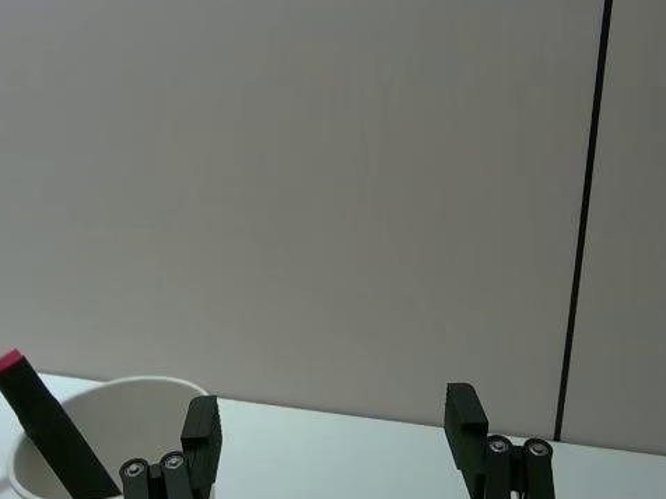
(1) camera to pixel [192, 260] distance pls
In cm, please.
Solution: Approx. 42.0 centimetres
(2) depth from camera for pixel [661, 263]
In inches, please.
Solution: Approx. 13.2 inches
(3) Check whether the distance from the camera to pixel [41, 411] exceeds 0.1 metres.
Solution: Yes
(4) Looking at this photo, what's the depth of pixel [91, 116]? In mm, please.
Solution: Approx. 396 millimetres
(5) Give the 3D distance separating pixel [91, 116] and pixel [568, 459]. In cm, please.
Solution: Approx. 41.7 centimetres
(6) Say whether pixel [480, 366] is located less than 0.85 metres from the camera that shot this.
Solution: Yes
